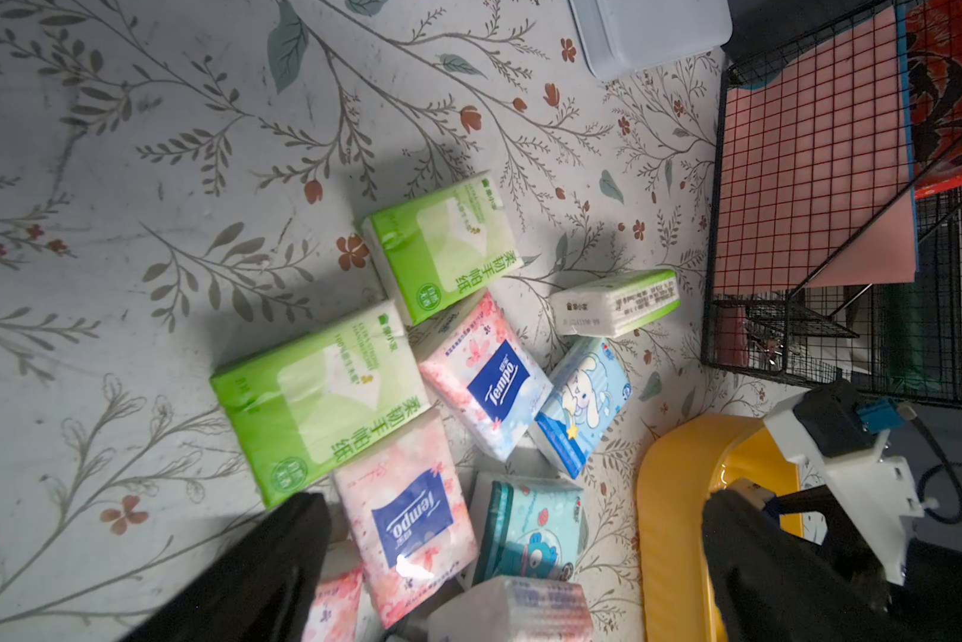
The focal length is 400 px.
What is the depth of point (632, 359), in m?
0.328
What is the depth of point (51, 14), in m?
0.140
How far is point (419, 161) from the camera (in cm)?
22.2
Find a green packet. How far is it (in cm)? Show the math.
Location: (321, 396)
Edges: (300, 338), (354, 457)
Apparent size = √((354 - 300)² + (457 - 338)²) = 131 px
True size ≈ 5.1 cm
Depth = focal length · true size / apparent size = 400 · 5.1 / 131 = 15.6 cm
